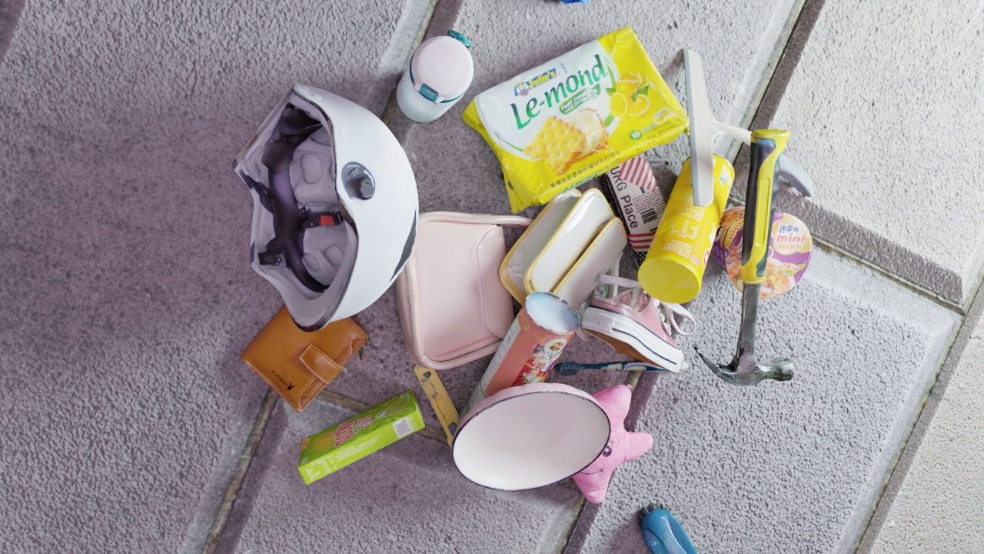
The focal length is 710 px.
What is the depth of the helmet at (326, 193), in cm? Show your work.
Edges: (313, 86), (313, 331)
Physical span parallel to the image plane: about 27.2 cm
Span in the image = 331 - 86 = 245 px
Depth = focal length * physical span / span in the image = 710 * 27.2 / 245 = 78.8 cm
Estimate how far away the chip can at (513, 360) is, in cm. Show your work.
Edges: (536, 291), (465, 414)
Physical span parallel to the image plane: about 17.2 cm
Span in the image = sqrt((536 - 465)^2 + (414 - 291)^2) = 142 px
Depth = focal length * physical span / span in the image = 710 * 17.2 / 142 = 86.0 cm
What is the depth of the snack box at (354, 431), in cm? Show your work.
Edges: (298, 466), (419, 407)
Physical span parallel to the image plane: about 16.7 cm
Span in the image = sqrt((419 - 298)^2 + (466 - 407)^2) = 135 px
Depth = focal length * physical span / span in the image = 710 * 16.7 / 135 = 87.8 cm
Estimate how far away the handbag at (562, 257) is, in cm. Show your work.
Edges: (516, 300), (611, 208)
Physical span parallel to the image plane: about 16.7 cm
Span in the image = sqrt((611 - 516)^2 + (300 - 208)^2) = 132 px
Depth = focal length * physical span / span in the image = 710 * 16.7 / 132 = 89.8 cm
